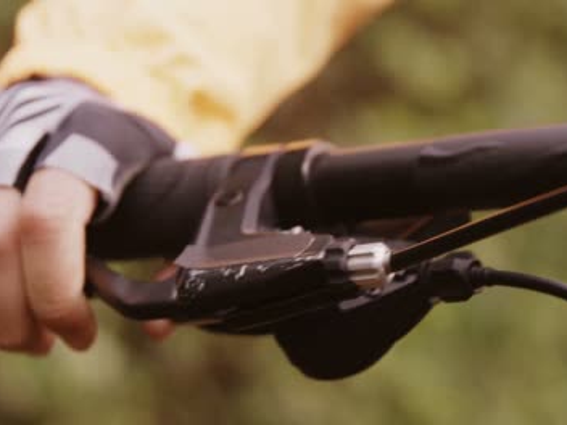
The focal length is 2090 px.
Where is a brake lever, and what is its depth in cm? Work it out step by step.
Pixel: (248, 261)
Opposite edges: (94, 287), (384, 245)
Size in the image = √((384 - 94)² + (287 - 245)²) = 293 px
True size ≈ 9.8 cm
Distance from the camera = focal length · true size / size in the image = 2090 · 9.8 / 293 = 69.9 cm
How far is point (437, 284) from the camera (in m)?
0.69
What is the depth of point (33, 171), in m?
0.78
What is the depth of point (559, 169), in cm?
68.7
